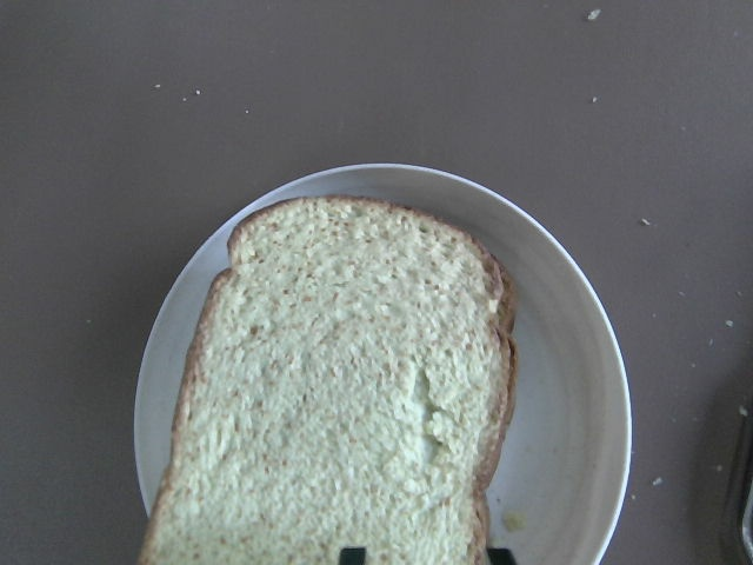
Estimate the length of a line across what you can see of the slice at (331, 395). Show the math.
Real size ≈ 12.5 cm
Opposite edges: (187, 369), (505, 428)
Size in pixels = √((505 - 187)² + (428 - 369)²) = 323 px
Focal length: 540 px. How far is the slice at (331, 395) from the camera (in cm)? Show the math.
Distance = focal length · real size / size in pixels = 540 · 12.5 / 323 = 20.9 cm
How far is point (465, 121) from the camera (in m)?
0.254
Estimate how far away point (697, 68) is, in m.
0.229
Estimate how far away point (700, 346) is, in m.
0.208
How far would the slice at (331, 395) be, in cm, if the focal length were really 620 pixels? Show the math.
Distance = focal length · real size / size in pixels = 620 · 12.5 / 323 = 24.0 cm
